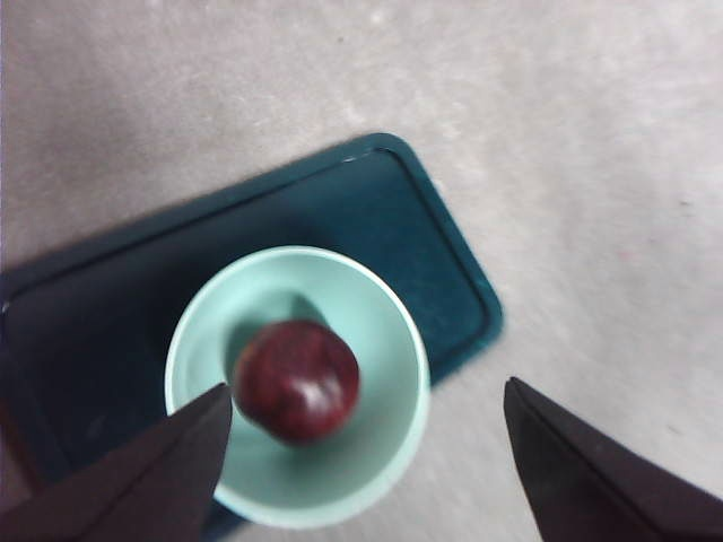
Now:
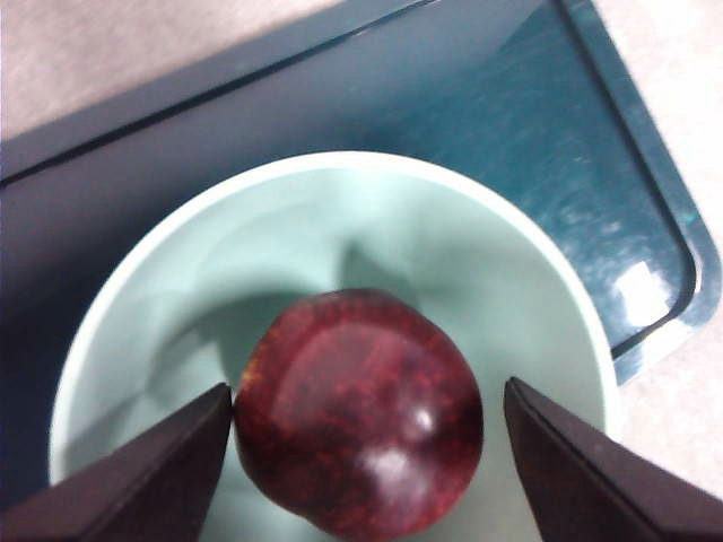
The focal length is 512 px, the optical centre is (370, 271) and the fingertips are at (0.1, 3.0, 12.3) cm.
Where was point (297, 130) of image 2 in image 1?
[266, 231]
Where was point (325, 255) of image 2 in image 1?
[281, 300]
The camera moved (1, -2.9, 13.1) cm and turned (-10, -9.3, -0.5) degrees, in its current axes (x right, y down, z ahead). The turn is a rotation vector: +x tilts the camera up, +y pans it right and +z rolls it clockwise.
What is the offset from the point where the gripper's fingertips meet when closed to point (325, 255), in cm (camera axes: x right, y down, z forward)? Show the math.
Match in image 1: (281, 300)
Lens distortion: small
Corrected for the turn = (281, 300) rotated by (10, 9.3, 0.5) degrees = (365, 210)
Disparity in y = 210 - 255 = -45 px
Pixels from centre = 210 - 271 = -61 px
Depth = (focal length * move down - pixels from centre * move ahead) / disparity = (512 * (-2.9) - (-61) * 13.1) / (-45) = (-1484.8 - (-799.1)) / (-45) = -685.7 / (-45) = 15.2 cm
Right of the camera = (x - centre x) * depth / focal length = (325 - 370) * 15.2 / 512 = -1.3 cm
Down from the camera = (y - centre y) * depth / focal length = (255 - 271) * 15.2 / 512 = -0.5 cm
Offset = (right, down, depth) - fingertips = (-1.3, -0.5, 15.2) - (0.1, 3.0, 12.3) = (-1.4, -3.5, 2.9) cm
Would closing now pinch that exact spot? no
